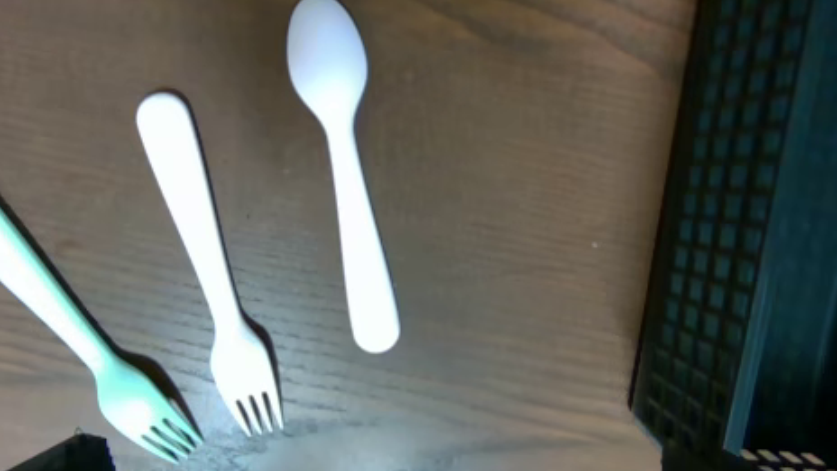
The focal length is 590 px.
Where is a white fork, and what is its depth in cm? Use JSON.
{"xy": [240, 360], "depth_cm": 26.9}
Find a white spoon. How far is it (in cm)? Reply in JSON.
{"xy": [325, 44], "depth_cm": 25.2}
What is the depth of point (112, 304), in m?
0.263
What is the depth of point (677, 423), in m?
0.254
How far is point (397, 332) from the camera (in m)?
0.279
